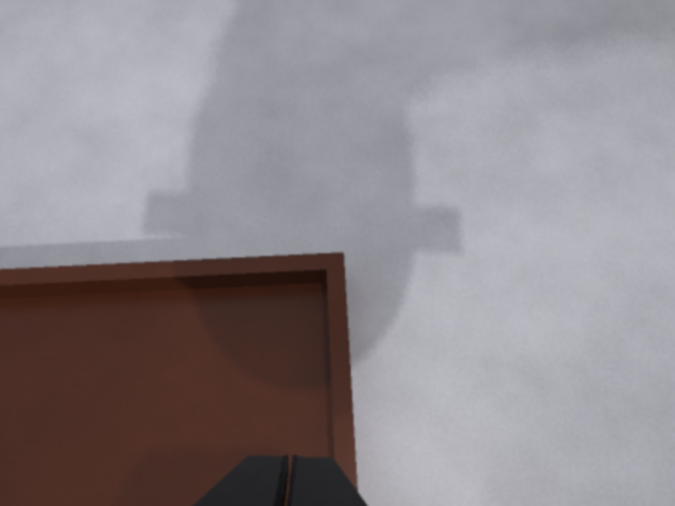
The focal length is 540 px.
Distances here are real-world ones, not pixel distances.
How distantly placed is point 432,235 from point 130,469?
10.9 centimetres

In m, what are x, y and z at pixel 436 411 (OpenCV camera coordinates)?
(0.027, 0.043, 0.145)

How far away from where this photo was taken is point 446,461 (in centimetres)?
13.9

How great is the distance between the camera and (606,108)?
0.628ft

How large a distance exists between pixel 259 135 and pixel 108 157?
5.3 centimetres

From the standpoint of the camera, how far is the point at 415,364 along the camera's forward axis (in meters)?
0.151

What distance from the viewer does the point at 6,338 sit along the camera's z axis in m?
0.153

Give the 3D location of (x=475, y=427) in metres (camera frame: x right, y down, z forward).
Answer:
(0.037, 0.047, 0.143)

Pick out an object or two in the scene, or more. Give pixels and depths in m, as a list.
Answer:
- tray (93, 405): 0.144 m

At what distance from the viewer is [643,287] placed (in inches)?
6.31

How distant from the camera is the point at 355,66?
0.203 meters

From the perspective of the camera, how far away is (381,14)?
0.215 meters

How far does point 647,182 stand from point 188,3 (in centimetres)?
18.5

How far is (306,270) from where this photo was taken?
0.496 ft
